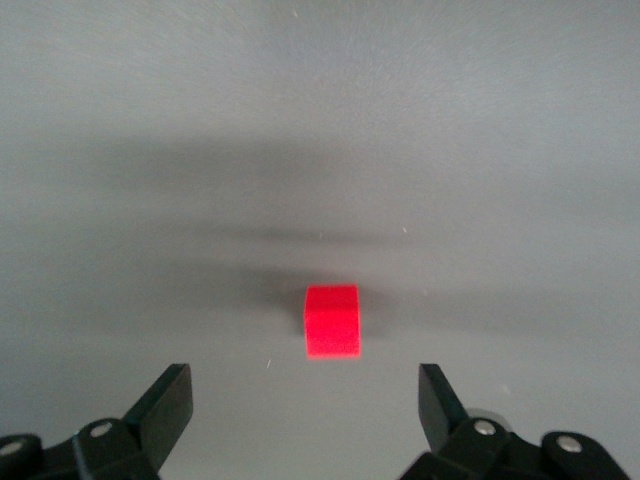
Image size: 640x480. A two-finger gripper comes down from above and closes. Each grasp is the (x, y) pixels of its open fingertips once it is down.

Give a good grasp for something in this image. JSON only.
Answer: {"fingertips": [[291, 310], [372, 308]]}

